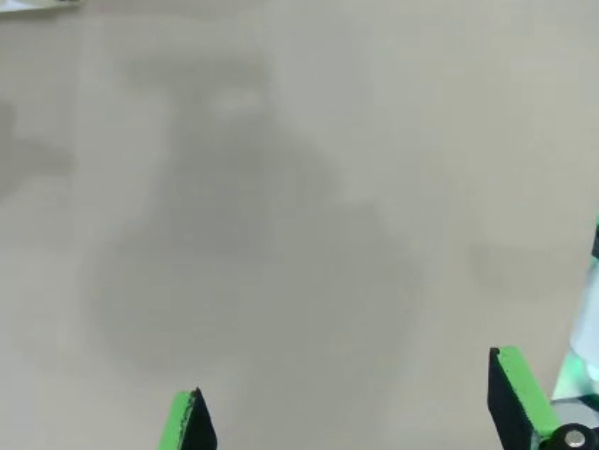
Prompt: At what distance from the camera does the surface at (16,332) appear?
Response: 31.0 cm

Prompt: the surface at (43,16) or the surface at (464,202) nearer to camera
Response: The surface at (43,16)

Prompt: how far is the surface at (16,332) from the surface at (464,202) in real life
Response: 31.6 cm

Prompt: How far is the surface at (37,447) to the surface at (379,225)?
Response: 30.5 cm

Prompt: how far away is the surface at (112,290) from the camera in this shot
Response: 31.2 cm

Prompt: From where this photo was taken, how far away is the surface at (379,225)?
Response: 32.7 cm

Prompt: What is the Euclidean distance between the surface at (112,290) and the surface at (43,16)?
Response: 17.7 cm

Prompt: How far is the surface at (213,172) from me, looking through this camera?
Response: 30.3 cm

